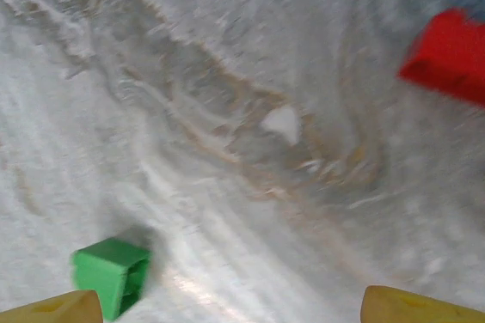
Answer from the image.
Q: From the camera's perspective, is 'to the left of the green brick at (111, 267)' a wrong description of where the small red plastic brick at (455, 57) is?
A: Yes
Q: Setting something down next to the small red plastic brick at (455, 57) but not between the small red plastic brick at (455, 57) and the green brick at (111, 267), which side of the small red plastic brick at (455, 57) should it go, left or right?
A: Right
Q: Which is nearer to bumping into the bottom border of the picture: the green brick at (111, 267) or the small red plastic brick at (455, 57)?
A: The green brick
